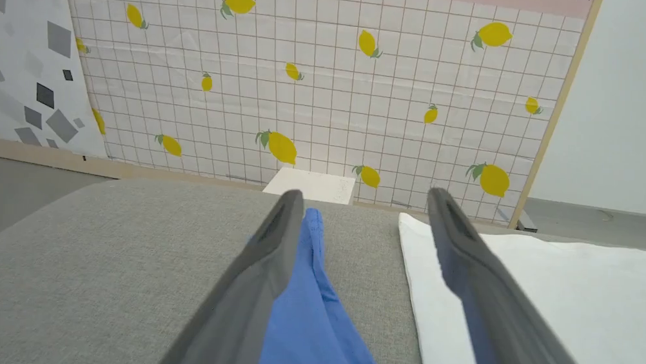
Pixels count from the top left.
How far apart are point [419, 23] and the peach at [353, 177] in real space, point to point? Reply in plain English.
I don't see any peach in this image.

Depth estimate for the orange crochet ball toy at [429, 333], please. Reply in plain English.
I can't see the orange crochet ball toy here.

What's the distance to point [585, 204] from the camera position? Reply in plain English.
The distance from the camera to point [585, 204] is 98.1 cm.

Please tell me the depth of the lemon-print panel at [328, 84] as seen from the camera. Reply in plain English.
Along the camera's viewing axis, the lemon-print panel at [328, 84] is 80.5 cm out.

